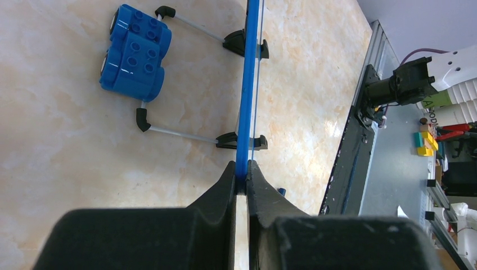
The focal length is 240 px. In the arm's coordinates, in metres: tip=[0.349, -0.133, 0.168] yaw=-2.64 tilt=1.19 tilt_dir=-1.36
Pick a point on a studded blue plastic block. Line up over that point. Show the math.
Studded blue plastic block: at (131, 78)
Going straight down, the gripper lands at: (160, 177)
Error right in the picture ≈ -0.048 m
Error up in the picture ≈ 0.090 m
Picture right, in the arm's axes = (cos(yaw), sin(yaw)) = (cos(-2.64), sin(-2.64)) = (-0.877, -0.481)
Picture up, in the arm's axes = (-sin(yaw), cos(yaw)) = (0.481, -0.877)
Move = error right × picture right + error up × picture up = -0.048 × (-0.877, -0.481) + 0.090 × (0.481, -0.877) = (0.085, -0.056) m
Goal = tip + move = (0.349, -0.133) + (0.085, -0.056) = (0.434, -0.189) m
Length of the move = √(0.085² + (-0.056)²) = 0.102 m
Already lined up (within 0.02 m)? 0.102 ≥ 0.02, so no
